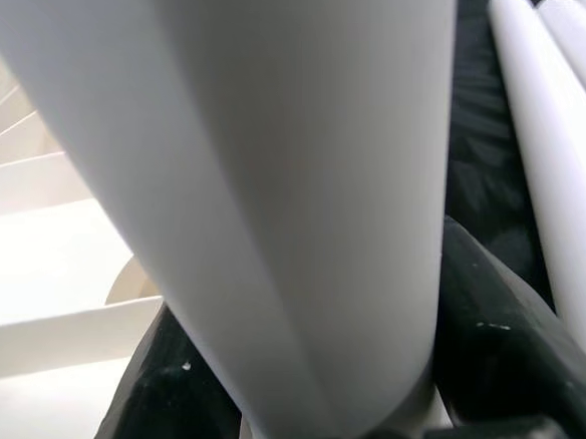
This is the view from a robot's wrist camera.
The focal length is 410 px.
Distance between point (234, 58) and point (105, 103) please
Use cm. Roughly 1.7 cm in a straight line.
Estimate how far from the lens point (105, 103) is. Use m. Around 0.047 m.
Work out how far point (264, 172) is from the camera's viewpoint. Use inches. It's roughly 2.0 in from the lens.
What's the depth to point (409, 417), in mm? It's roughly 66 mm from the lens.
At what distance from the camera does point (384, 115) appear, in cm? Maybe 5.1 cm.
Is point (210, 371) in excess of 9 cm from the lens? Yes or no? No.
